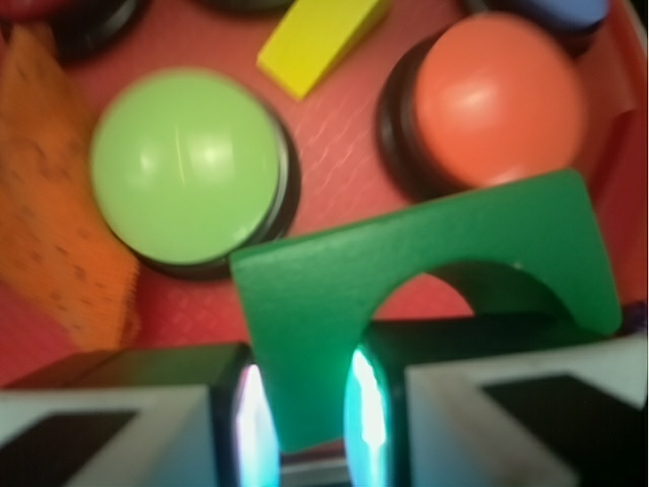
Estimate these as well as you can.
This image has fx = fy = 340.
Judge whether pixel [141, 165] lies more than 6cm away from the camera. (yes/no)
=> yes
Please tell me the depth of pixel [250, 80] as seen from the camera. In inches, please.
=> Its depth is about 6.0in.
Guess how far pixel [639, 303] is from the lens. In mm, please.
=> It's 153mm away.
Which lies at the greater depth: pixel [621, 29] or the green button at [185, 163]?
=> Probably pixel [621, 29].
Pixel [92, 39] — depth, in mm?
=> 137mm.
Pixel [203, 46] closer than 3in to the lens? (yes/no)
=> no
